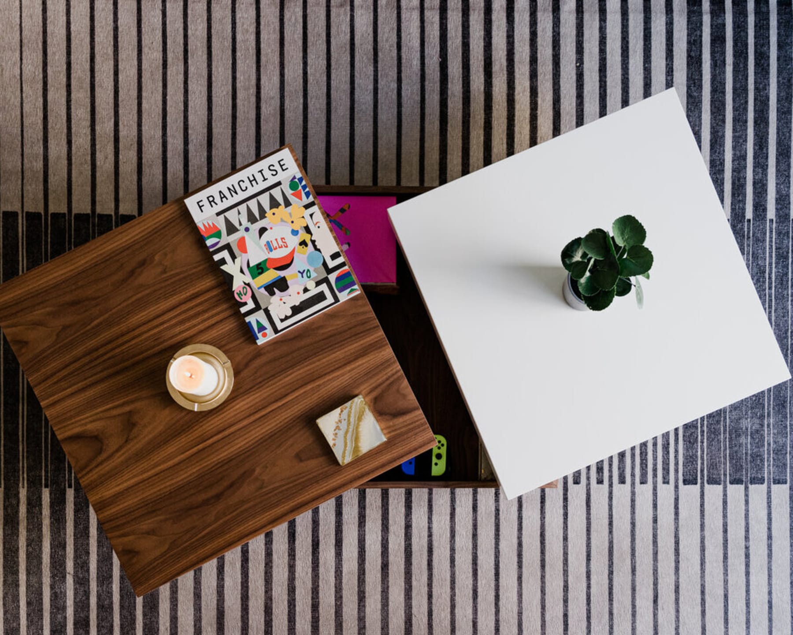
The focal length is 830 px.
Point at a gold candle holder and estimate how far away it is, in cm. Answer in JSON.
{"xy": [222, 377], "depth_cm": 139.2}
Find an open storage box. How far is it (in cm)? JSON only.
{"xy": [422, 368], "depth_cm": 176.7}
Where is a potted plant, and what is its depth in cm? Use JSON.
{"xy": [606, 265], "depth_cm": 135.3}
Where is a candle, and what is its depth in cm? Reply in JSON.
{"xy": [193, 375], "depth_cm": 134.5}
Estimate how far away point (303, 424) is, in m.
1.418
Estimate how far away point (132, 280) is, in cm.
143.0
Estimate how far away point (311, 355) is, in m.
1.426
